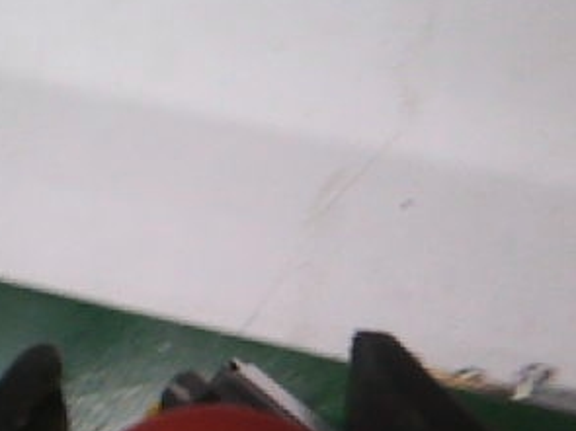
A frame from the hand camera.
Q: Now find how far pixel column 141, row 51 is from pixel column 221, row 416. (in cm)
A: 24.4 cm.
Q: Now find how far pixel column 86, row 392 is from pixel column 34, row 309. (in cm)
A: 2.4 cm.
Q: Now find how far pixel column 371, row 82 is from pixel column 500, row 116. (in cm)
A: 4.2 cm.
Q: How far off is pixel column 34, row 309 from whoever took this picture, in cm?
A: 23.5 cm.
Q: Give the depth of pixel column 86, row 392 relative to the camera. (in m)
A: 0.230 m.
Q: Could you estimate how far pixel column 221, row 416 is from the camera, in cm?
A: 9.6 cm.
